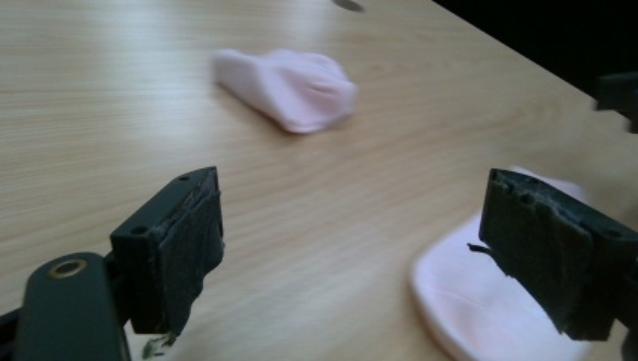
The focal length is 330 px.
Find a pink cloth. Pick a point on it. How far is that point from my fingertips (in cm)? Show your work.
Where the fingertips would meet: at (346, 202), depth: about 11.4 cm
Pink cloth: at (294, 84), depth: about 21.5 cm
Forward = object depth - fingertip depth = 21.5 - 11.4 = 10.1 cm
Right of the fingertips: about -2.6 cm
Down from the fingertips: about -7.1 cm
Distance = sqrt(forward^2 + right^2 + down^2) = sqrt(10.1^2 + (-2.6)^2 + (-7.1)^2) = 12.6 cm
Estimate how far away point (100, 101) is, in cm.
18.8
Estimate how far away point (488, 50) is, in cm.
48.6
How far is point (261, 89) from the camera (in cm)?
20.6
